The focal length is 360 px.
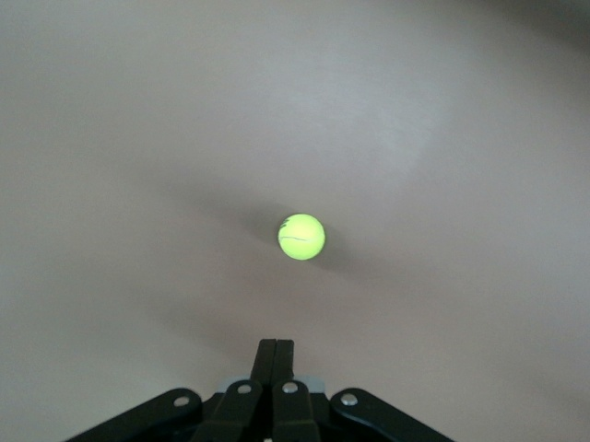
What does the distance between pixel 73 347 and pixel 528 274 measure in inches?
28.85

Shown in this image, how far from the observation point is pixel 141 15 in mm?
487

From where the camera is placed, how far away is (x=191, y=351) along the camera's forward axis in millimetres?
579

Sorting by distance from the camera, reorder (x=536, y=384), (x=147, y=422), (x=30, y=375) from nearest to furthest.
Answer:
(x=147, y=422)
(x=536, y=384)
(x=30, y=375)

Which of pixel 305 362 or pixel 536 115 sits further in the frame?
pixel 305 362

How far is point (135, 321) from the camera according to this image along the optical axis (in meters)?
0.574

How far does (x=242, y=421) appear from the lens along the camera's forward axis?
9.3cm

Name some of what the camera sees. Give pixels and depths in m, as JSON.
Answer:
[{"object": "ball", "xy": [300, 238], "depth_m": 0.474}]

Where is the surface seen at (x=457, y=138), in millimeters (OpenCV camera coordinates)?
(222, -120, 493)

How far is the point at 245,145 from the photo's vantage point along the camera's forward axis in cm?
51.3

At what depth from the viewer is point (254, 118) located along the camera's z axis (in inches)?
19.87

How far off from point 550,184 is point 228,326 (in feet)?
1.705

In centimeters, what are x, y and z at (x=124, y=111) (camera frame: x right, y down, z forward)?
(-25.0, -16.4, 51.3)

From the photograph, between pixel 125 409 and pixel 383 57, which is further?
pixel 125 409

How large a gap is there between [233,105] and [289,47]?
11.0cm

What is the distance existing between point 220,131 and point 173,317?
0.301 m

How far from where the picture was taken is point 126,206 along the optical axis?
21.26 inches

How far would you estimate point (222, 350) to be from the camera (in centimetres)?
57.6
